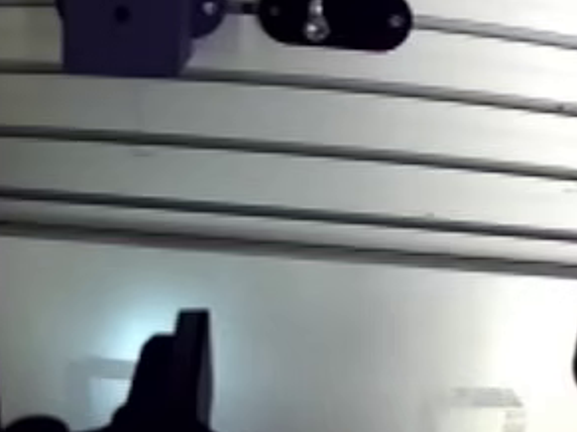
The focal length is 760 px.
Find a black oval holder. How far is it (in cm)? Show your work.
Position in the image: (334, 14)
Edge pixels: (250, 7), (412, 21)
Span in the image = √((412 - 250)² + (21 - 7)²) = 163 px
Physical span ≈ 11.1 cm
Depth = focal length × physical span / span in the image = 760 × 11.1 / 163 = 51.8 cm
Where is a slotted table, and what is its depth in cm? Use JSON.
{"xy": [459, 155], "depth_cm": 54.2}
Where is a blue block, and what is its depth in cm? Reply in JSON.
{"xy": [125, 12], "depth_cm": 44.5}
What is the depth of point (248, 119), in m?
0.54
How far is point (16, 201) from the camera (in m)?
0.57
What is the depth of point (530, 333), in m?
0.58
